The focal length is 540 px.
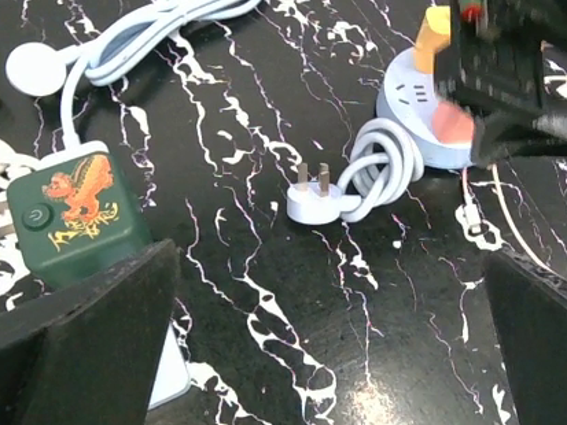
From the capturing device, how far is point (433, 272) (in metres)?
0.365

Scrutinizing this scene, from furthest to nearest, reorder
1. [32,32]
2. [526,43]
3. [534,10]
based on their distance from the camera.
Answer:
[32,32]
[526,43]
[534,10]

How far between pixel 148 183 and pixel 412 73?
0.208 metres

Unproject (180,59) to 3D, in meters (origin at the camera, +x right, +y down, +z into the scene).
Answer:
(-0.081, -0.122, 0.429)

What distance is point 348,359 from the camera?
1.121 ft

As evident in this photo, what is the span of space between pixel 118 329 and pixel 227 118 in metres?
0.311

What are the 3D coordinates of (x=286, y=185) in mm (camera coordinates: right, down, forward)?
(3, -20, 388)

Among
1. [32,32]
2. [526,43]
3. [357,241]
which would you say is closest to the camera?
[526,43]

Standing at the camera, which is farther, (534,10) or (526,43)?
(526,43)

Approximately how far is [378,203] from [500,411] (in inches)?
6.05

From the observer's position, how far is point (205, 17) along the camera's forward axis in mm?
434

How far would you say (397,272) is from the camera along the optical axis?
364 mm

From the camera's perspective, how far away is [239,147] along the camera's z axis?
39.9 cm

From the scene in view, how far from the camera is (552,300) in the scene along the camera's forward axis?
102 mm

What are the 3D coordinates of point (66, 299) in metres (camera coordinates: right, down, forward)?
(-0.040, 0.016, 0.105)

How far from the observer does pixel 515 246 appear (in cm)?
37.3

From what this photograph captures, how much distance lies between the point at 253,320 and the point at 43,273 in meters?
0.128

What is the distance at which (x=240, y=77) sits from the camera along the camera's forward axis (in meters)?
0.424

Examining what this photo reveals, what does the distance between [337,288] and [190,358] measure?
102 millimetres

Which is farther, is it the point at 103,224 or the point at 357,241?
the point at 357,241

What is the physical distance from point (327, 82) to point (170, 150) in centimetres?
13.3

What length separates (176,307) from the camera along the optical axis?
1.157ft

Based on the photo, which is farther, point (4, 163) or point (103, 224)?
point (4, 163)
